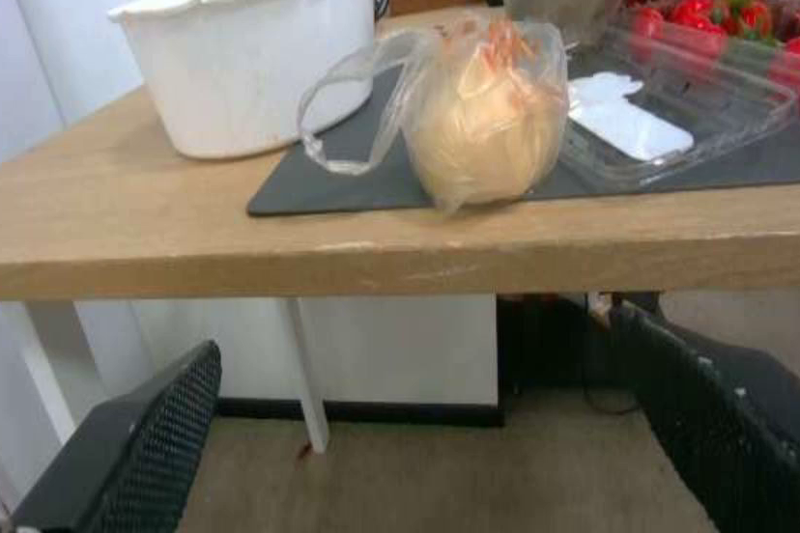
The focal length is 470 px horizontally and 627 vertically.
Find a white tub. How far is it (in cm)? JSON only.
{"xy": [229, 48], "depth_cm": 32.6}
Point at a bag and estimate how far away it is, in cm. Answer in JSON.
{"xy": [477, 106], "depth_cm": 22.2}
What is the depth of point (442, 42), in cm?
24.5
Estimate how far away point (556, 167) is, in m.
0.262
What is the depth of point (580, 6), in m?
0.371
